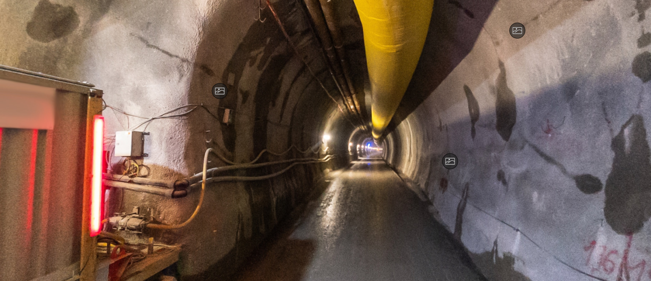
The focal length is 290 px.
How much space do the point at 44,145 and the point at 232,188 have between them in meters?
2.61

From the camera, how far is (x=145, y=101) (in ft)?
11.5

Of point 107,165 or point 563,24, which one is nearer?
point 563,24

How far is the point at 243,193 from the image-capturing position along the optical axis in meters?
4.66

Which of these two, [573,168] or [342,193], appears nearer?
[573,168]

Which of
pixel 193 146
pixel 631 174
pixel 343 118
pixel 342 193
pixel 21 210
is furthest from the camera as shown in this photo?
pixel 343 118

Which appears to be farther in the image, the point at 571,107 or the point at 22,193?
the point at 571,107

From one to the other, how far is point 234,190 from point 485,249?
12.0 feet

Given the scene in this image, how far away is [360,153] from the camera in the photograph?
4562 cm

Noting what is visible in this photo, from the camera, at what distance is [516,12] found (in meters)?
3.09

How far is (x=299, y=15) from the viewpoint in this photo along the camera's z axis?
4.93 m

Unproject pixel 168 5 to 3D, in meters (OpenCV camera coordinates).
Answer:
(-1.83, -1.57, 3.42)

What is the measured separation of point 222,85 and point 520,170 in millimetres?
3888

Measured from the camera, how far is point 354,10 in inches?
200

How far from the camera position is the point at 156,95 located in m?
3.47

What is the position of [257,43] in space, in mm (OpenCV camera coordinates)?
(-1063, -1500, 4559)

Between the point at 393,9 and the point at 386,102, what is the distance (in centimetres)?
457

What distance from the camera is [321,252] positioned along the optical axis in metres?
4.47

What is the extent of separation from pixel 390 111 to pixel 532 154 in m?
5.83

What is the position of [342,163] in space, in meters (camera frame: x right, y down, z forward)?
(1.27, 1.72, 21.72)

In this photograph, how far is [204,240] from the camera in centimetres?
362

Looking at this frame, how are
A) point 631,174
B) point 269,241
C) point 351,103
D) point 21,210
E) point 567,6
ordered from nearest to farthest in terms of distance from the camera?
point 21,210, point 631,174, point 567,6, point 269,241, point 351,103

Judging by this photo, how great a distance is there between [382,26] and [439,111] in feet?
14.2
